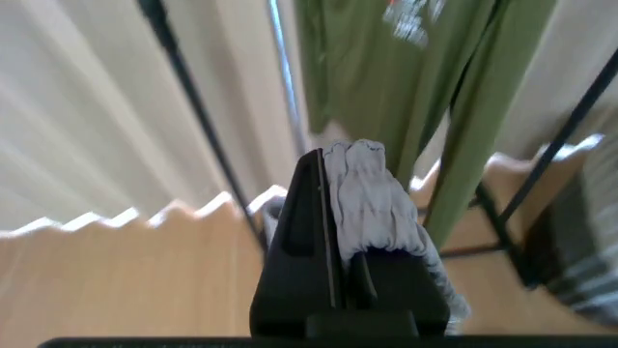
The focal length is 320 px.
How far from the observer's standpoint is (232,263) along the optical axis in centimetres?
104.3

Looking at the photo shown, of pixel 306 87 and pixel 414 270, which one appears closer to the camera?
pixel 414 270

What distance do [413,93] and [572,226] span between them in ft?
2.00

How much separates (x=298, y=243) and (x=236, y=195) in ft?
2.17

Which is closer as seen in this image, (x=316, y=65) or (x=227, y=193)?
(x=316, y=65)

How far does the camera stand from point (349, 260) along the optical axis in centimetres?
8.5

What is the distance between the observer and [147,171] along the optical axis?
3.450ft

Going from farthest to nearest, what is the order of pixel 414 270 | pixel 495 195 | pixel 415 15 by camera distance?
1. pixel 495 195
2. pixel 415 15
3. pixel 414 270

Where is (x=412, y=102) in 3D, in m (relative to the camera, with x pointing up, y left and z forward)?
(0.092, -0.139, 0.407)

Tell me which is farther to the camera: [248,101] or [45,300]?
[45,300]

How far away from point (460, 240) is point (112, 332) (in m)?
1.12

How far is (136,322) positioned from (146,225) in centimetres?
34.6

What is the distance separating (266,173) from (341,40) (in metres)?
0.64

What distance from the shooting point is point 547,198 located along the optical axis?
101.1 centimetres

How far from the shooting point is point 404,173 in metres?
0.47

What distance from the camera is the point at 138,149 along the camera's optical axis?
96.4 centimetres

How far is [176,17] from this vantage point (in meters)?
0.61

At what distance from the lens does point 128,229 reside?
3.873 ft

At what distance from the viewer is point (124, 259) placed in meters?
1.11

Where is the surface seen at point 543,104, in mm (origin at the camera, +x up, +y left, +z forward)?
(196, -675, 888)

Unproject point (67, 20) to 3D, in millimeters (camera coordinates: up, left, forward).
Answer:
(289, 448, 592)

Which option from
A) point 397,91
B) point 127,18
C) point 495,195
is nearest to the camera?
point 397,91

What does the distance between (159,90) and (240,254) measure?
571mm
